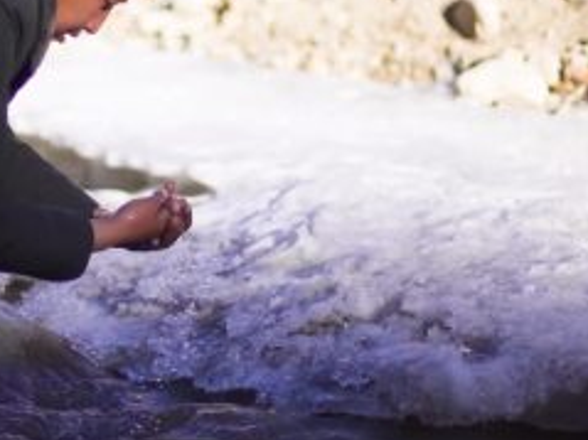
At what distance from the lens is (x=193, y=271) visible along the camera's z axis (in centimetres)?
372

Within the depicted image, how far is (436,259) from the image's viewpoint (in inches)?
146

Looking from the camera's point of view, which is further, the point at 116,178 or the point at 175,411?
the point at 116,178

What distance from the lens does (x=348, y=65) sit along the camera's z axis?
6.27 m

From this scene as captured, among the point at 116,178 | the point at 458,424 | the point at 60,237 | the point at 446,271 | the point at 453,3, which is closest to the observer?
the point at 60,237

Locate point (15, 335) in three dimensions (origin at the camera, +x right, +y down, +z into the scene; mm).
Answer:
(-593, 247, 2929)

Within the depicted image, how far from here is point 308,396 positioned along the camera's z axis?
9.91 ft

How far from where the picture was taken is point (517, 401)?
2.95 meters

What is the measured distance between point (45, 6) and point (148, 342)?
117 centimetres

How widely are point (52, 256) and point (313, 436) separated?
697mm

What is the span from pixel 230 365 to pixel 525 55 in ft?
9.79

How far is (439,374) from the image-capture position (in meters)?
2.98

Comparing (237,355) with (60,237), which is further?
(237,355)

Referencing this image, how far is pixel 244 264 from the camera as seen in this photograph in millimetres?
3760

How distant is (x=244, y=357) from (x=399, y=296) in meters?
0.46

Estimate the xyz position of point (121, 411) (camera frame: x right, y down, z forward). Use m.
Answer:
(-0.36, 0.40, 2.88)

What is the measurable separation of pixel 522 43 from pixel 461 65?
0.89 ft

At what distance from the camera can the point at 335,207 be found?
13.8ft

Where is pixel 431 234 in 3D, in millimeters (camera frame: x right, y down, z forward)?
(382, 39, 3917)

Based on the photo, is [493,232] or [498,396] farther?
[493,232]

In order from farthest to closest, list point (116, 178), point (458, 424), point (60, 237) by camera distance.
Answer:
point (116, 178) > point (458, 424) > point (60, 237)

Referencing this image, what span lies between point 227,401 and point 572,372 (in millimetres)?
729

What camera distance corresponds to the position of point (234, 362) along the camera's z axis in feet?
10.4
